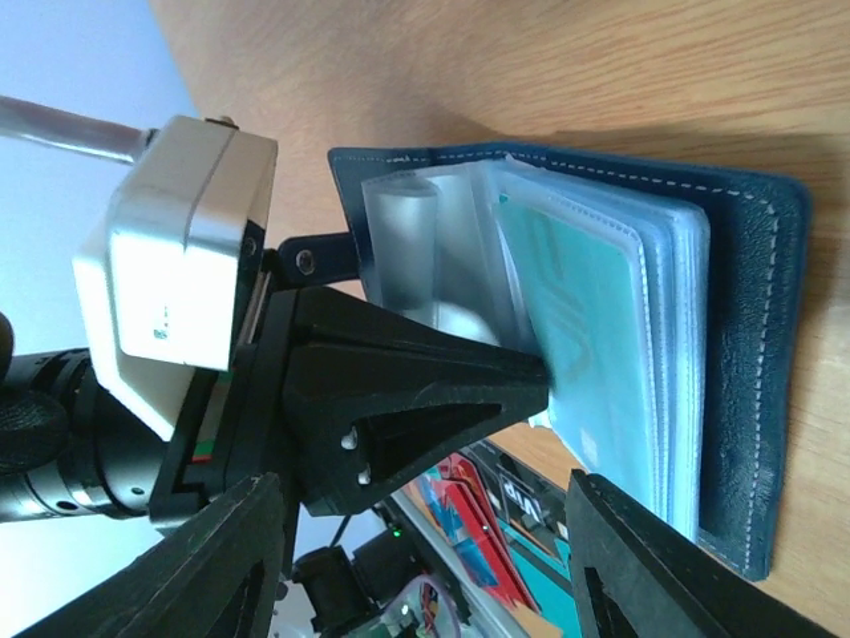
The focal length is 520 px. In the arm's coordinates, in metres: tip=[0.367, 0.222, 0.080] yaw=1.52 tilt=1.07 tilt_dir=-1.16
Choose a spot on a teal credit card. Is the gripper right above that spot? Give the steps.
Teal credit card: at (577, 259)
Going straight down, the gripper lands at: (631, 377)
Gap right in the picture ≈ -0.024 m
Gap up in the picture ≈ 0.015 m
Picture right, in the arm's axes = (cos(yaw), sin(yaw)) = (cos(1.52), sin(1.52)) = (0.051, 0.999)
Picture up, in the arm's axes = (-sin(yaw), cos(yaw)) = (-0.999, 0.051)
Move = gap right * picture right + gap up * picture up = -0.024 * (0.051, 0.999) + 0.015 * (-0.999, 0.051) = (-0.016, -0.023) m
Goal = tip + move = (0.367, 0.222) + (-0.016, -0.023) = (0.351, 0.199) m
Distance to move = sqrt((-0.016)^2 + (-0.023)^2) = 0.028 m
Lined up (within 0.02 m)? 0.028 >= 0.02, so no
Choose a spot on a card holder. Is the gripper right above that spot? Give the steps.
Card holder: at (757, 212)
Going straight down, the gripper lands at: (631, 377)
Gap right in the picture ≈ 0.001 m
Gap up in the picture ≈ 0.041 m
Picture right, in the arm's axes = (cos(yaw), sin(yaw)) = (cos(1.52), sin(1.52)) = (0.051, 0.999)
Picture up, in the arm's axes = (-sin(yaw), cos(yaw)) = (-0.999, 0.051)
Move = gap right * picture right + gap up * picture up = 0.001 * (0.051, 0.999) + 0.041 * (-0.999, 0.051) = (-0.041, 0.003) m
Goal = tip + move = (0.367, 0.222) + (-0.041, 0.003) = (0.326, 0.225) m
Distance to move = sqrt((-0.041)^2 + 0.003^2) = 0.041 m
Lined up (within 0.02 m)? 0.041 >= 0.02, so no
